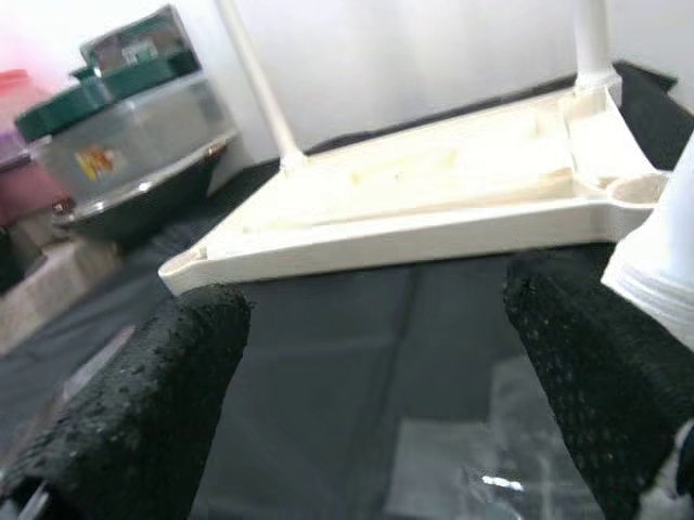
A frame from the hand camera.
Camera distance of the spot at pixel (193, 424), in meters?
0.071 m

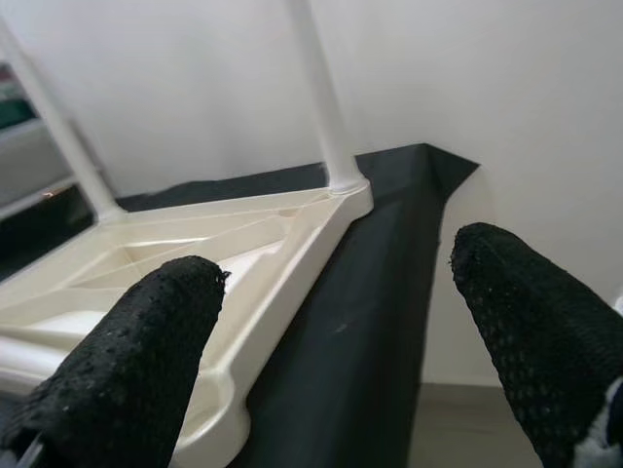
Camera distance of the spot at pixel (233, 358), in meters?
0.270 m

